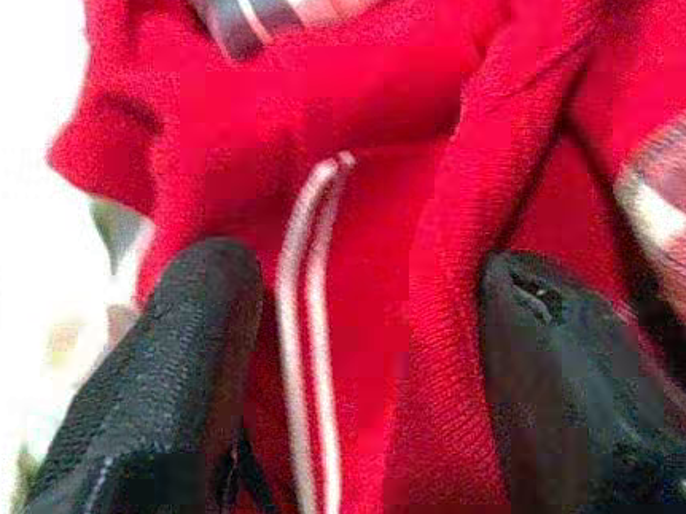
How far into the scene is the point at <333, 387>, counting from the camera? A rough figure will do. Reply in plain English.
About 4 inches from the camera.
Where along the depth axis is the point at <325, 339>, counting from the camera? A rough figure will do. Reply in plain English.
Looks like 4 inches.
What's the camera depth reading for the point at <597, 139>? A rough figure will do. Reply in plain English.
Its depth is about 4 inches.
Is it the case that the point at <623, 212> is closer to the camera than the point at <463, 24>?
yes
